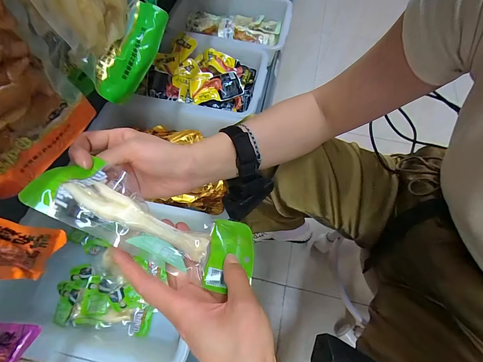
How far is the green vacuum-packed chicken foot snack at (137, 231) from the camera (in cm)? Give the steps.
Endpoints: (38, 176), (252, 276)
Real span: about 21.7 cm
Apparent span = sqrt((252 - 38)^2 + (276 - 176)^2) = 236 px
Focal length: about 250 px
Distance = focal length * real span / apparent span = 250 * 21.7 / 236 = 23.0 cm
